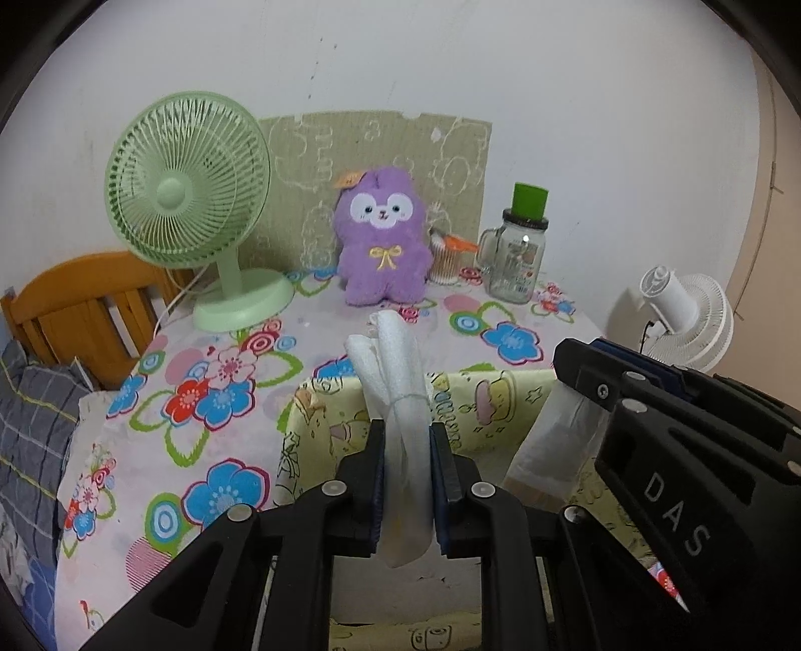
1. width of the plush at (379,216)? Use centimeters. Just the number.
12.3
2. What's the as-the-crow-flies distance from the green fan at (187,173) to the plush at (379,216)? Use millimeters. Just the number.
269
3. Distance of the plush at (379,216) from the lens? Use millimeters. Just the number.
411
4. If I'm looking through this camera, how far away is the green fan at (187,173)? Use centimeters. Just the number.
21.8
